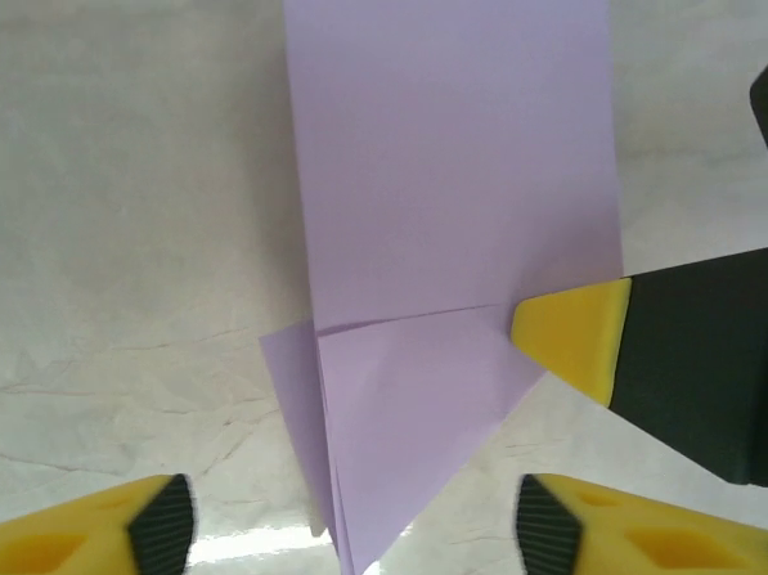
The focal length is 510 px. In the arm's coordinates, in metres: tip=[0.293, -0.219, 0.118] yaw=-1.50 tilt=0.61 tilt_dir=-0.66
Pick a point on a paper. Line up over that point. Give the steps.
Paper: pixel (452, 121)
Going straight down, the gripper lands at: (236, 406)
Offset right in the image ≈ 0.059 m
Offset up in the image ≈ 0.094 m
Image right, in the arm's axes = (cos(yaw), sin(yaw)) = (cos(-1.50), sin(-1.50)) = (0.071, -0.997)
Image up, in the arm's axes = (-sin(yaw), cos(yaw)) = (0.997, 0.071)
Move = offset right × image right + offset up × image up = 0.059 × (0.071, -0.997) + 0.094 × (0.997, 0.071) = (0.098, -0.052) m
Target = tip + move = (0.293, -0.219) + (0.098, -0.052) = (0.391, -0.271) m
Length of the move = √(0.098² + (-0.052)²) = 0.111 m
Lined up already (within 0.02 m)? 0.111 ≥ 0.02, so no
